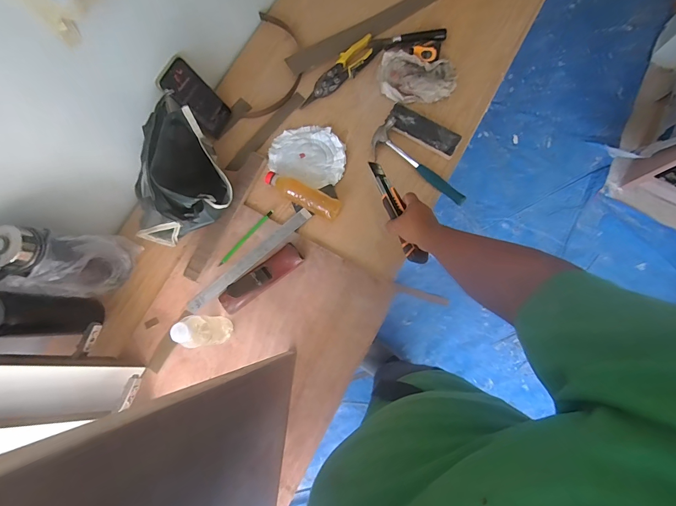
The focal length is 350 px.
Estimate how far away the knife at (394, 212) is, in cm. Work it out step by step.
Opposite edges: (374, 162), (421, 264)
Physical size across the line of sight ~ 22.6 cm
Size in the image = sqrt((421 - 374)**2 + (264 - 162)**2) = 112 px
Depth = focal length * physical size / size in the image = 350 * 22.6 / 112 = 70.6 cm
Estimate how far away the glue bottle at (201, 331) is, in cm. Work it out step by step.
Opposite edges: (169, 335), (233, 325)
Physical size across the line of sight ~ 12.0 cm
Size in the image = sqrt((233 - 169)**2 + (335 - 325)**2) = 65 px
Depth = focal length * physical size / size in the image = 350 * 12.0 / 65 = 64.6 cm
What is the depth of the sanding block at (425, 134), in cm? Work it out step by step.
Opposite edges: (389, 113), (456, 148)
Physical size across the line of sight ~ 17.3 cm
Size in the image = sqrt((456 - 389)**2 + (148 - 113)**2) = 76 px
Depth = focal length * physical size / size in the image = 350 * 17.3 / 76 = 79.7 cm
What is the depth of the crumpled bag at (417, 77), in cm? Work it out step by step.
Opposite edges: (377, 71), (455, 88)
Physical size across the line of sight ~ 18.6 cm
Size in the image = sqrt((455 - 377)**2 + (88 - 71)**2) = 80 px
Depth = focal length * physical size / size in the image = 350 * 18.6 / 80 = 81.4 cm
